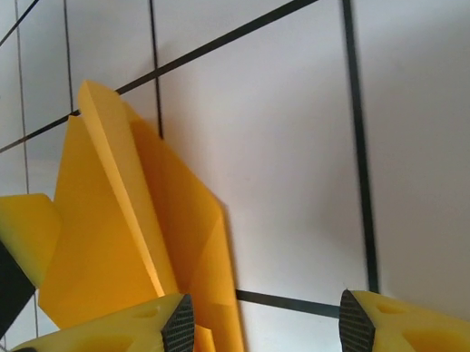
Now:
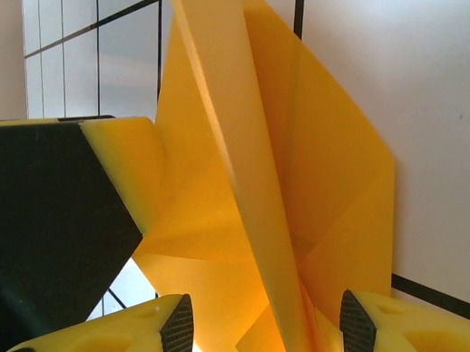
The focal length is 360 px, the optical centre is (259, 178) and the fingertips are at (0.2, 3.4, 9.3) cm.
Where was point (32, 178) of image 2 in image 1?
out of view
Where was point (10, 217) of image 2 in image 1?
out of view
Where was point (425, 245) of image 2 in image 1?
[249, 264]
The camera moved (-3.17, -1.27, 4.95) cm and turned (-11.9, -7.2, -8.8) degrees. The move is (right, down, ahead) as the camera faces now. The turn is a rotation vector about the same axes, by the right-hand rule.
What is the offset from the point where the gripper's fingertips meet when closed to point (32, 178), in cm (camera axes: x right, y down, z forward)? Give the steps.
Same point in image 1: out of view, so can't triangulate
Depth by eye ≈ 7.8 cm
Right of the camera = (x - centre x) · depth / focal length = (32 - 259) · 7.8 / 360 = -4.9 cm
Down from the camera = (y - centre y) · depth / focal length = (178 - 178) · 7.8 / 360 = 0.0 cm
From the fingertips = (right, down, depth) - fingertips = (-4.9, 0.0, 7.8) - (0.2, 3.4, 9.3) = (-5.1, -3.4, -1.5) cm
Is that point where the fingertips would close? no
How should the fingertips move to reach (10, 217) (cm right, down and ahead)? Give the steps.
Same point in image 1: out of view, so can't triangulate
Depth by eye ≈ 7.6 cm
Right of the camera = (x - centre x) · depth / focal length = (10 - 259) · 7.6 / 360 = -5.3 cm
Down from the camera = (y - centre y) · depth / focal length = (217 - 178) · 7.6 / 360 = 0.8 cm
From the fingertips = (right, down, depth) - fingertips = (-5.3, 0.8, 7.6) - (0.2, 3.4, 9.3) = (-5.5, -2.6, -1.7) cm
Is that point where the fingertips would close? no
